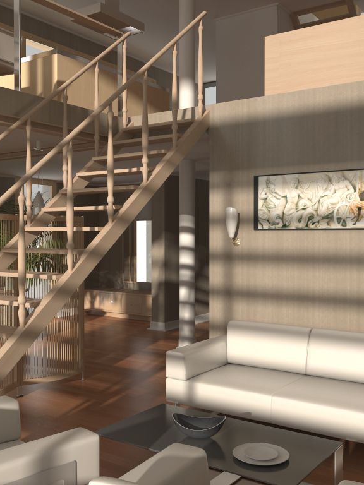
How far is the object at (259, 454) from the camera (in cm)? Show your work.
Edges: (244, 452), (277, 454)
True size ≈ 17.8 cm
Size in the image = √((277 − 244)² + (454 − 452)²) = 33 px
Focal length ≈ 560 px
Depth = focal length × true size ÷ size in the image = 560 × 17.8 ÷ 33 = 302.1 cm
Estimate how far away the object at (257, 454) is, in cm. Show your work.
Edges: (232, 454), (289, 454)
True size ≈ 29.7 cm
Size in the image = 289 − 232 = 57 px
Depth = focal length × true size ÷ size in the image = 560 × 29.7 ÷ 57 = 291.8 cm
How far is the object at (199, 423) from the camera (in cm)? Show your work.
Edges: (172, 416), (225, 419)
True size ≈ 30.8 cm
Size in the image = √((225 − 172)² + (419 − 416)²) = 53 px
Depth = focal length × true size ÷ size in the image = 560 × 30.8 ÷ 53 = 325.4 cm
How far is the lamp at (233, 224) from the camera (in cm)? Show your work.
Edges: (231, 207), (233, 245)
True size ≈ 35.2 cm
Size in the image = √((233 − 231)² + (245 − 207)²) = 38 px
Depth = focal length × true size ÷ size in the image = 560 × 35.2 ÷ 38 = 518.7 cm
